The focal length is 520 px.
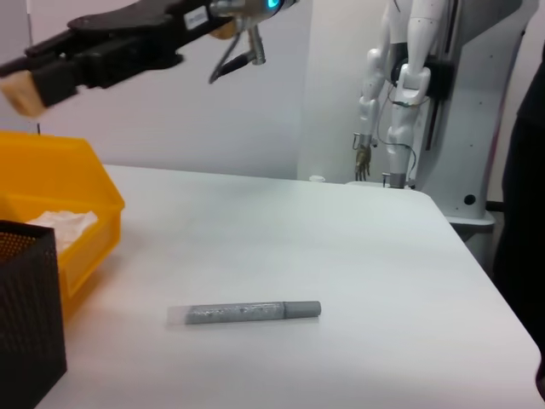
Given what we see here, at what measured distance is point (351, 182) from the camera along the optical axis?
2492 millimetres

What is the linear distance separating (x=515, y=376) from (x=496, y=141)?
5.748 ft

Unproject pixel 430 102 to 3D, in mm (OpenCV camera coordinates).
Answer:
(635, -402, 2022)

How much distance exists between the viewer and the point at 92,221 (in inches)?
18.41

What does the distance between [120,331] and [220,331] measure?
7.9cm

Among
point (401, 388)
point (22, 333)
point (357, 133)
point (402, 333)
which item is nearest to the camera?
point (22, 333)

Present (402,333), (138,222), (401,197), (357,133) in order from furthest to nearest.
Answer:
(357,133)
(401,197)
(138,222)
(402,333)

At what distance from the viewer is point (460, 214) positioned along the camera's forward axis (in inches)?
82.38

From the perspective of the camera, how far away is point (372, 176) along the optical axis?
2.432 meters

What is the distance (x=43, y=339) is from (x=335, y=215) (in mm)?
420

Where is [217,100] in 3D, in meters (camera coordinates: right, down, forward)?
(-0.074, -0.160, 0.782)

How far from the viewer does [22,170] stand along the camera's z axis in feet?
1.608

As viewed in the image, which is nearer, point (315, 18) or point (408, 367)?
point (408, 367)

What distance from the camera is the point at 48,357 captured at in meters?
0.341

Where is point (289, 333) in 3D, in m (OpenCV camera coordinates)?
(0.018, 0.105, 0.427)

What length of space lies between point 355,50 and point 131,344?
2.180 meters

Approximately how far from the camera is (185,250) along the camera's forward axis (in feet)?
1.811

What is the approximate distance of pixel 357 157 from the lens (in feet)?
7.802

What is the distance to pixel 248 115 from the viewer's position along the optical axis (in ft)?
2.599

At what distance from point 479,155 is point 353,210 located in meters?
1.483

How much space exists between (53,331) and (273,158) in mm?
526

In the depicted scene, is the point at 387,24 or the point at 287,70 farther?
the point at 387,24

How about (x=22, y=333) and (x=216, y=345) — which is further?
(x=216, y=345)
